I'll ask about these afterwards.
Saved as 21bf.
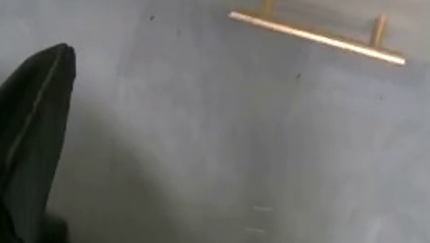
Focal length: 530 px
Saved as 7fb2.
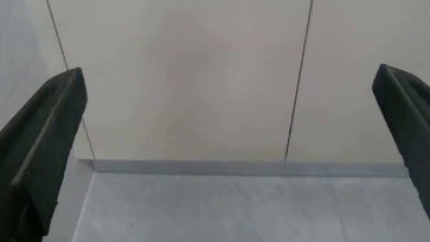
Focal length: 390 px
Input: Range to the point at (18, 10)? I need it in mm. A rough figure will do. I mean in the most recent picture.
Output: 532
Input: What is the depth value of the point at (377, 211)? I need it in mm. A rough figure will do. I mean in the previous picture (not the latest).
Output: 642
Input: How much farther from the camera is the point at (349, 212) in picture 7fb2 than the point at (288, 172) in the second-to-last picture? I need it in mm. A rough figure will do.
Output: 216
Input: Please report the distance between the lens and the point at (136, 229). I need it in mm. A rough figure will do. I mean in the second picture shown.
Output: 831
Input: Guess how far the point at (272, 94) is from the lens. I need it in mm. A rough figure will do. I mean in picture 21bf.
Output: 650
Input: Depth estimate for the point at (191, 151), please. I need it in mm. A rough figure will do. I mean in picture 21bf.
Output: 661
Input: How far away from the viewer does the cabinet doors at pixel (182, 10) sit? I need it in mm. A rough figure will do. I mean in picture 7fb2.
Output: 583
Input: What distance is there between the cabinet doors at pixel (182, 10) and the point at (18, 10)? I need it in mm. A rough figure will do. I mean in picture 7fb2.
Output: 235
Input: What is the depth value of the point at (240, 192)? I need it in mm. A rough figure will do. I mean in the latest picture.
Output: 899
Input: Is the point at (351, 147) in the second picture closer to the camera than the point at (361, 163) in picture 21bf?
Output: no
